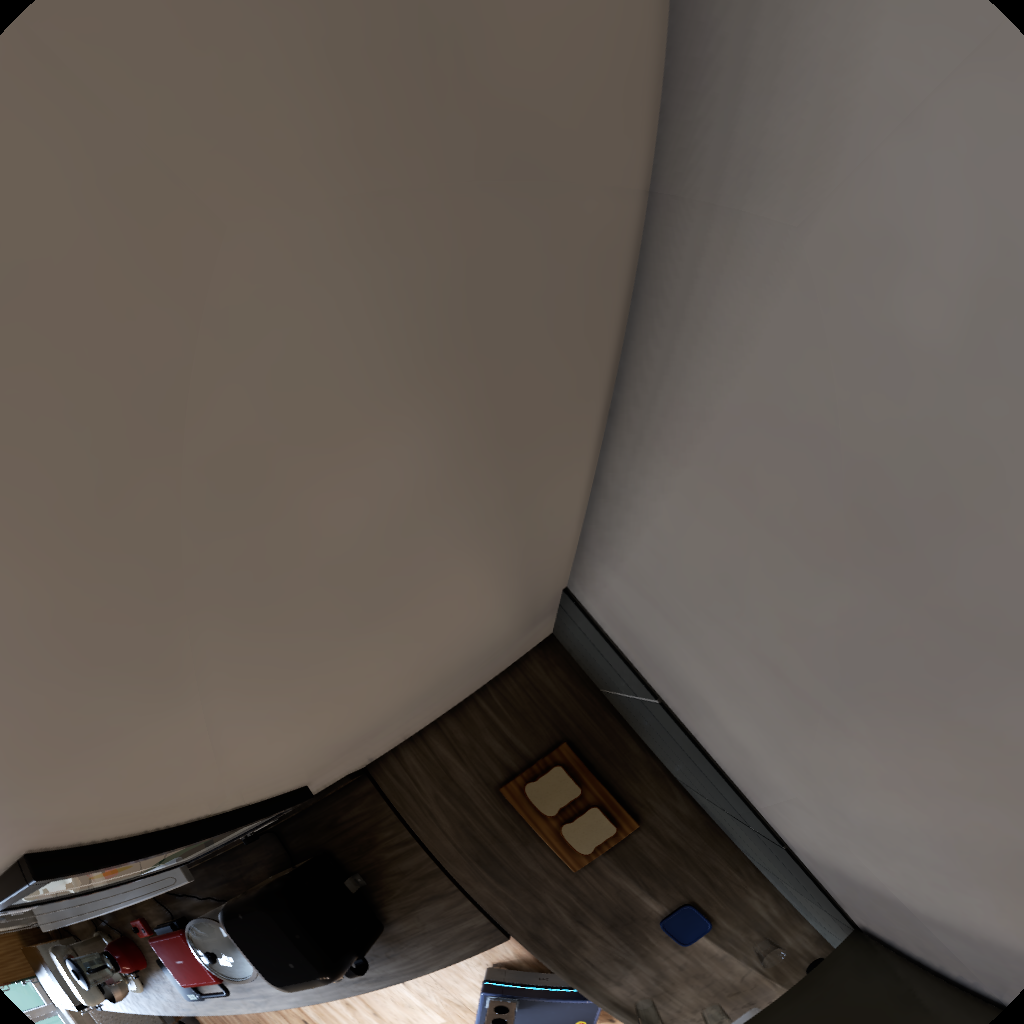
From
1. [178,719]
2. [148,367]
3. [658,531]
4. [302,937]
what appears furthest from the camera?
[302,937]

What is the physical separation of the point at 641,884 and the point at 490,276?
1218 mm

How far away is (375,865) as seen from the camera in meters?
0.782

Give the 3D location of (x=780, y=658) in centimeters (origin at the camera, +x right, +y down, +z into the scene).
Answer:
(13.3, 7.3, 17.2)

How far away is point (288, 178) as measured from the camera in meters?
0.041

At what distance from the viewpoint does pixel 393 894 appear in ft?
2.448

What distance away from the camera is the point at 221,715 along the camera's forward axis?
0.154 m

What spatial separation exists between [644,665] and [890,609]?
1.191 feet

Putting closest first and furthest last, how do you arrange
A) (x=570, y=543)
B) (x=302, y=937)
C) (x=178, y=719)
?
(x=178, y=719)
(x=570, y=543)
(x=302, y=937)

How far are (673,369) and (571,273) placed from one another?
52 millimetres

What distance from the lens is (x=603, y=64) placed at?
4.7cm

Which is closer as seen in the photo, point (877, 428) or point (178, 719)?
point (877, 428)

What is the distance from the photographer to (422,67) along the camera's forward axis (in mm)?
36

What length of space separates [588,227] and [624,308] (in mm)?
43

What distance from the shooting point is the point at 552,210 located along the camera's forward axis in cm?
7.6

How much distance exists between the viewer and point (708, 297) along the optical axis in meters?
0.096

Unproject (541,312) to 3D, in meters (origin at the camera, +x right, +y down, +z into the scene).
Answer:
(0.008, -0.052, 0.102)

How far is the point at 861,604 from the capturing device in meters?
0.105

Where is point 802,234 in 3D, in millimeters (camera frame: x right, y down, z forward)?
(61, -59, 60)

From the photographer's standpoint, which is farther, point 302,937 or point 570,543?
point 302,937

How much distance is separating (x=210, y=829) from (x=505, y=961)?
81.85 inches

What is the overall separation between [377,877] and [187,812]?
2.747ft

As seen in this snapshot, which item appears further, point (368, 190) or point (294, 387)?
point (294, 387)
